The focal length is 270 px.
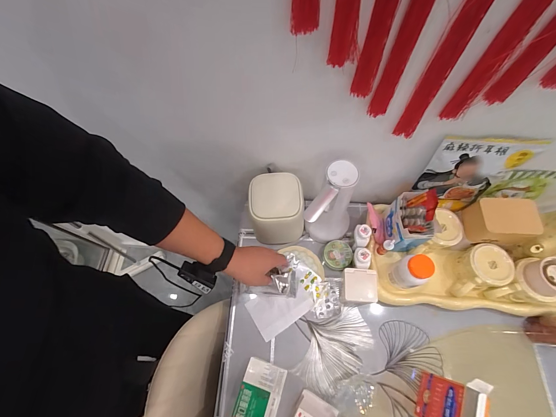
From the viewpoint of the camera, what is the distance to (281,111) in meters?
0.483

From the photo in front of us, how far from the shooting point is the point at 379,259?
643mm

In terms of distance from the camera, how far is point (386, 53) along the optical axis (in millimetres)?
333

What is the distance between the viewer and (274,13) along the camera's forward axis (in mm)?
296

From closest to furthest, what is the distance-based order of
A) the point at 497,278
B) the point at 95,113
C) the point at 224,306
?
the point at 95,113 < the point at 497,278 < the point at 224,306

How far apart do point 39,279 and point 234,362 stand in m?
0.430

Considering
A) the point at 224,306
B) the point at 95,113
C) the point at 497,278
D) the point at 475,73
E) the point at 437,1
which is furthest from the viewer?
the point at 224,306

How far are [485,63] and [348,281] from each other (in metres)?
0.427

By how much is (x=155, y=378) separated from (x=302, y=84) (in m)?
0.633

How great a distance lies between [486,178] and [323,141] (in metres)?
0.320

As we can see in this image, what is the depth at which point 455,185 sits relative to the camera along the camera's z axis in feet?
1.777

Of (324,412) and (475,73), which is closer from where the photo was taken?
(475,73)

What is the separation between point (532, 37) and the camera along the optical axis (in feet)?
0.975

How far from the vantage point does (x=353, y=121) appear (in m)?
0.449

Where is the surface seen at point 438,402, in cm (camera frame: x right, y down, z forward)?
(29.3, 35.3, 49.0)

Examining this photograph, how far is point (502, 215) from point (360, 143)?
32.0 centimetres

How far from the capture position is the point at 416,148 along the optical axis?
50.4 centimetres

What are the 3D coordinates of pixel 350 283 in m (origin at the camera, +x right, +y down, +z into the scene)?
(0.154, 0.159, 0.571)

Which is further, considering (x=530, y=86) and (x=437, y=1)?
(x=530, y=86)

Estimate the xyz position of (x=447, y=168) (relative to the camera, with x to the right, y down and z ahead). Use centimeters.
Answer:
(32.0, -7.6, 50.9)

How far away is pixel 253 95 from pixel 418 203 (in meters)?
0.399

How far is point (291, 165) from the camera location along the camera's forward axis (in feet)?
1.982

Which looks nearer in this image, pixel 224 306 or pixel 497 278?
pixel 497 278
